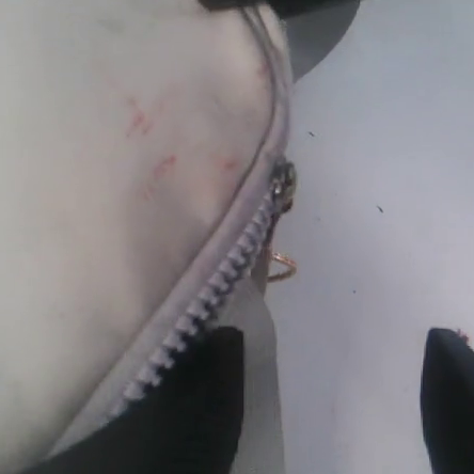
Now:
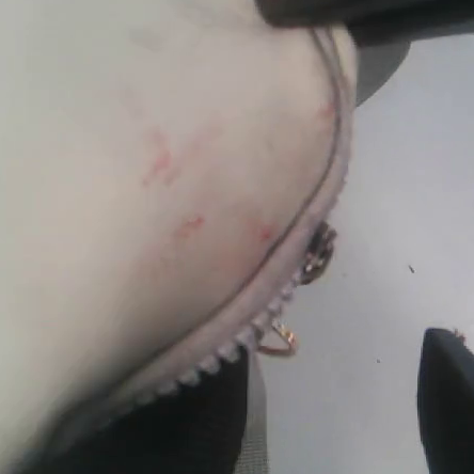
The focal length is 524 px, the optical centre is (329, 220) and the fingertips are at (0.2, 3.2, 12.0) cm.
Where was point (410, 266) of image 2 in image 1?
[379, 206]
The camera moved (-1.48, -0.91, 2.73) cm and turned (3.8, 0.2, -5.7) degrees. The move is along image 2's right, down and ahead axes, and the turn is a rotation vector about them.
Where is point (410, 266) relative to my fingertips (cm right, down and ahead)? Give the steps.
In image 1: (379, 206)
Lens distortion: small
With the camera's turn undone = (379, 206) rotated by (-3.8, -0.2, 5.7) degrees = (377, 246)
Shift in x = 377 - 410 = -33 px
Pixels from centre = 377 - 329 = 48 px
Depth = (focal length * move right - pixels from centre * move ahead) / shift = (524 * (-1.48) - 48 * 2.73) / (-33) = (-775.52 - 131.04) / (-33) = -906.56 / (-33) = 27.5 cm
Right of the camera = (x - centre x) * depth / focal length = (410 - 329) * 27.5 / 524 = 4.3 cm
Down from the camera = (y - centre y) * depth / focal length = (266 - 220) * 27.5 / 524 = 2.4 cm
Offset = (right, down, depth) - fingertips = (4.3, 2.4, 27.5) - (0.2, 3.2, 12.0) = (4.1, -0.8, 15.5) cm
Would the fingertips close on that exact spot? no
